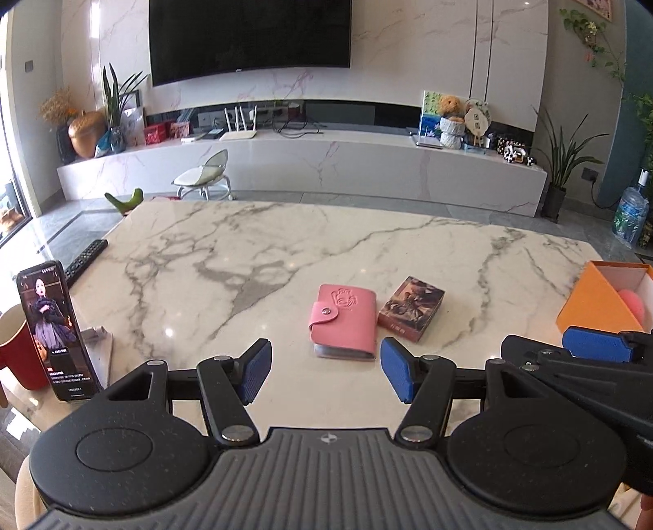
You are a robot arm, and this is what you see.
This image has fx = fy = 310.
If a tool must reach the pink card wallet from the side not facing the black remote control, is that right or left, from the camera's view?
right
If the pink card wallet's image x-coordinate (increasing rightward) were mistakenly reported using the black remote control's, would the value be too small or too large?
too small
